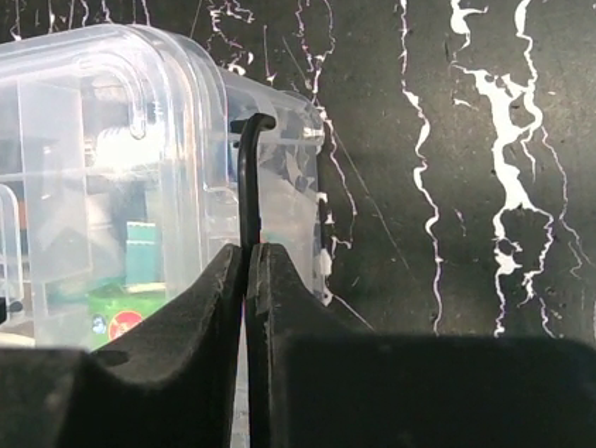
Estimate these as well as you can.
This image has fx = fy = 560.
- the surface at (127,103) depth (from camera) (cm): 16
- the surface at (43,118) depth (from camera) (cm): 17
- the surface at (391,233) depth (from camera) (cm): 26
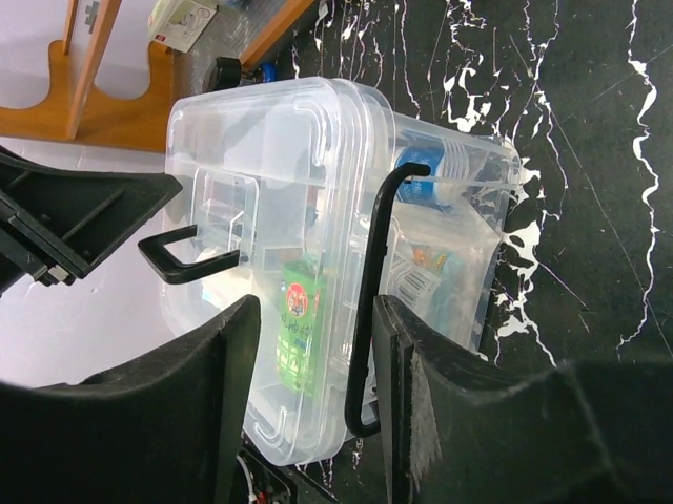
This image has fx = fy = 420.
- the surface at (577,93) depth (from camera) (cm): 21
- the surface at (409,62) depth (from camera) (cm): 29
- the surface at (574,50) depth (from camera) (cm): 21
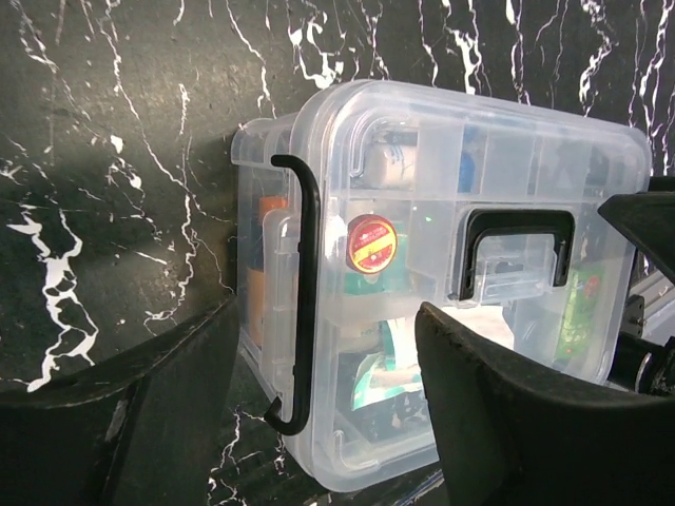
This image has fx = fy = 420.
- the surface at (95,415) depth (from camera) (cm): 6
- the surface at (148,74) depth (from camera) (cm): 22
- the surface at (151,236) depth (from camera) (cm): 24
